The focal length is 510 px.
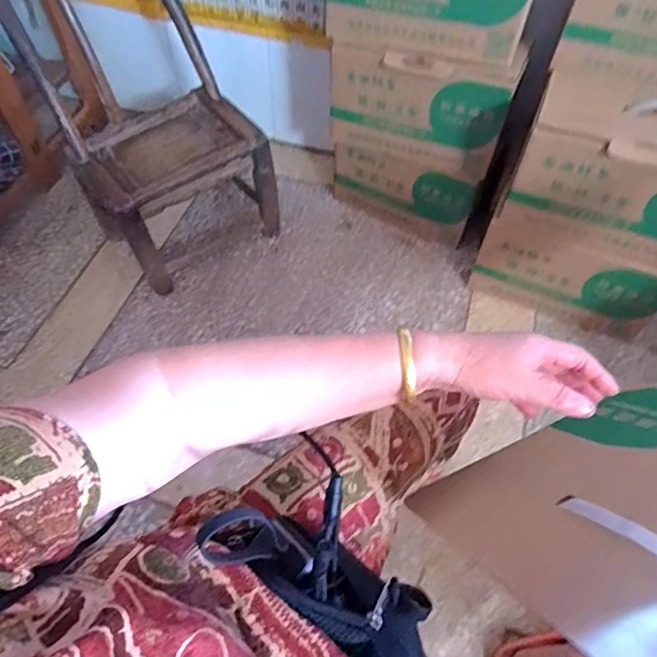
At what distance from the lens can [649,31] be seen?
2.888 ft

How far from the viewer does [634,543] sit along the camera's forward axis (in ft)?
1.38

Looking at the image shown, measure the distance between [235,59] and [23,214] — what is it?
76.6 cm

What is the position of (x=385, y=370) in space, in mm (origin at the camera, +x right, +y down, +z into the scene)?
(41, 31, 382)

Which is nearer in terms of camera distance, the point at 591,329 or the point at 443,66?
the point at 443,66

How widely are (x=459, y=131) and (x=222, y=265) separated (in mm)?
635

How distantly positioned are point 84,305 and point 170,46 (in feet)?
2.65

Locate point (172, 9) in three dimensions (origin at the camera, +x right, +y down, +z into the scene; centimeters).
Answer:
(-33.3, -67.5, 106.3)

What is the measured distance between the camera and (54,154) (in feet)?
4.78

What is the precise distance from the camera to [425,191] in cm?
125.0

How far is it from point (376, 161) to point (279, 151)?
1.312ft

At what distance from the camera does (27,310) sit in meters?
1.21

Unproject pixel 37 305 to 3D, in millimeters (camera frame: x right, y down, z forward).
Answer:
(-714, -57, 1220)

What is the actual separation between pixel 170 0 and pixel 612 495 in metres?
1.18

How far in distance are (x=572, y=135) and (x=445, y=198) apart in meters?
0.38

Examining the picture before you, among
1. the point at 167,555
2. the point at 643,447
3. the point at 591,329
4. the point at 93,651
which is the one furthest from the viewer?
the point at 591,329

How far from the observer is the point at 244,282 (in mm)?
1268

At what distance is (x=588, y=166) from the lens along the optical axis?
0.90 m

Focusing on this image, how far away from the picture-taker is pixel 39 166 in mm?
1431

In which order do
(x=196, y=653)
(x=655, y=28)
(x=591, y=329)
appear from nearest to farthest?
(x=196, y=653)
(x=655, y=28)
(x=591, y=329)

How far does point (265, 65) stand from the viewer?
1.55 meters

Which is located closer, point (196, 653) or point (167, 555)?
point (196, 653)

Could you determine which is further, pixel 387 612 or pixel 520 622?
pixel 520 622
